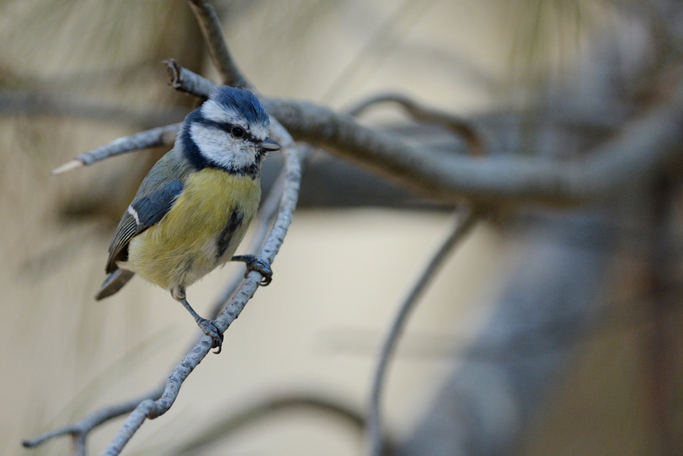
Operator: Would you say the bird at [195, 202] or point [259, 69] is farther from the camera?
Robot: As for the bird at [195, 202] and point [259, 69], the farther away is point [259, 69].
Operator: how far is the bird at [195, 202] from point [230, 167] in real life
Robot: Measured point to point, point [230, 167] and the bird at [195, 202] are 2.0cm apart.
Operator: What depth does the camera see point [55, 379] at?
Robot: Seen from the camera, point [55, 379] lies at a depth of 41.5cm.
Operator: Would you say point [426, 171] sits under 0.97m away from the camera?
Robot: Yes.
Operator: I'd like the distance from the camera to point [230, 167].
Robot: The camera is separated from point [230, 167] by 34.5cm.
